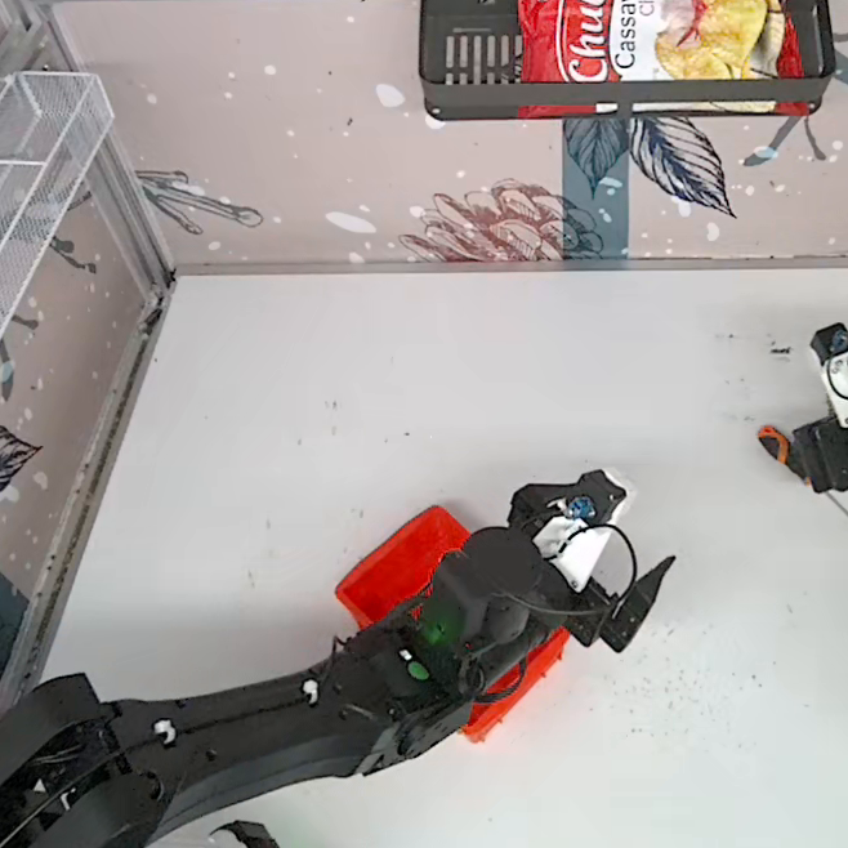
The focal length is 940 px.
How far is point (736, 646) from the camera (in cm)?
90.6
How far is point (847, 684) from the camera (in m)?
0.883
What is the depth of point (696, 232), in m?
1.238
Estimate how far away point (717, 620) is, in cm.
92.0
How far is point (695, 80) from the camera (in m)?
0.895
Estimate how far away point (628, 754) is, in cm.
84.6
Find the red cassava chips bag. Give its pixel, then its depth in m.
(602, 4), 0.893 m
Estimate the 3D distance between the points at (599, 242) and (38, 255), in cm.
67.7
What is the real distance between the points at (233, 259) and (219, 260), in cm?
1.9
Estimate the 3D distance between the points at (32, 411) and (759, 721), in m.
0.809
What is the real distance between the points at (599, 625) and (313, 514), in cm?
40.9
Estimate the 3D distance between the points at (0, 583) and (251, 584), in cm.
25.3
